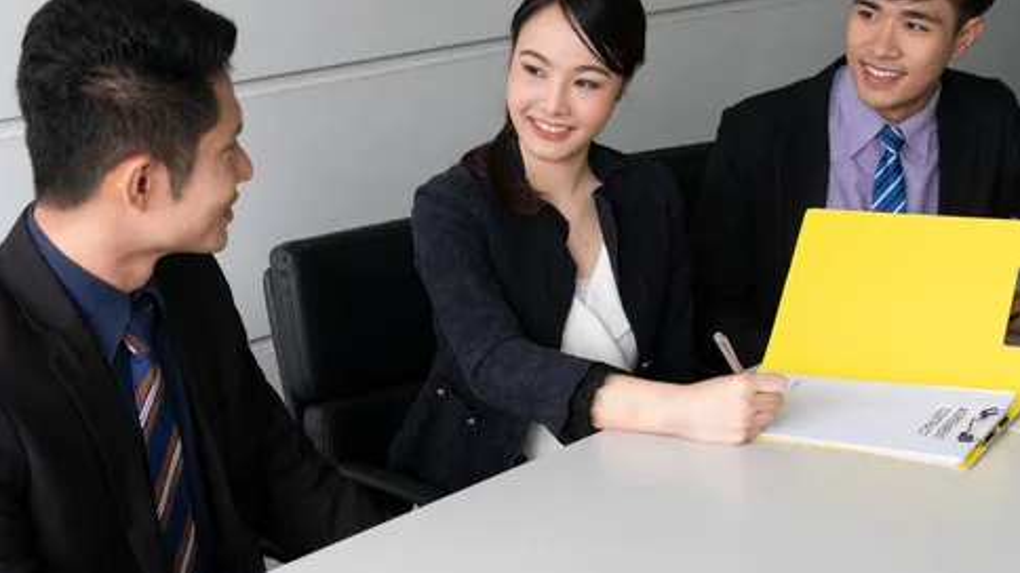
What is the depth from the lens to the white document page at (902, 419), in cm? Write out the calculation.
Edges: (780, 413), (1000, 430)
True size across the line of sight ≈ 27.1 cm
Size in the image = √((1000 - 780)² + (430 - 413)²) = 221 px
Focal length ≈ 1450 px
Depth = focal length · true size / size in the image = 1450 · 27.1 / 221 = 177.8 cm
